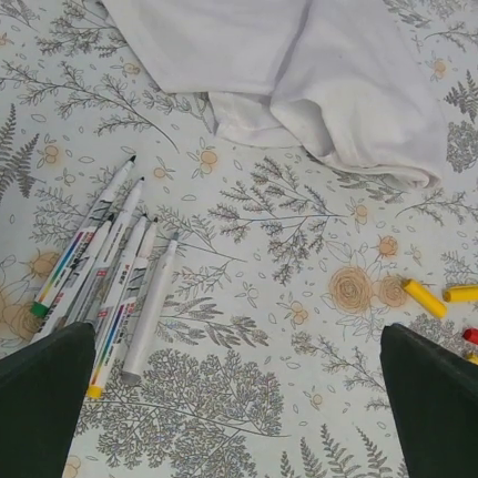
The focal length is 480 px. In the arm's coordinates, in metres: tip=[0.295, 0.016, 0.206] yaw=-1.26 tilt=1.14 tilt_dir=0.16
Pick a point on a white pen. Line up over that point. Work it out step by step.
White pen: pixel (133, 366)
Where the gripper would land: (155, 363)
Error right in the image: about -0.016 m
Error up in the image: about -0.003 m
Image right, in the arm's axes = (cos(yaw), sin(yaw)) = (cos(-1.26), sin(-1.26)) = (0.306, -0.952)
Image up, in the arm's axes = (-sin(yaw), cos(yaw)) = (0.952, 0.306)
Move = error right * image right + error up * image up = -0.016 * (0.306, -0.952) + (-0.003) * (0.952, 0.306) = (-0.008, 0.014) m
New position = tip + move = (0.295, 0.016) + (-0.008, 0.014) = (0.287, 0.030) m
Distance to move = sqrt((-0.008)^2 + 0.014^2) = 0.016 m
Lined up already (within 0.02 m)? 0.016 < 0.02, so yes
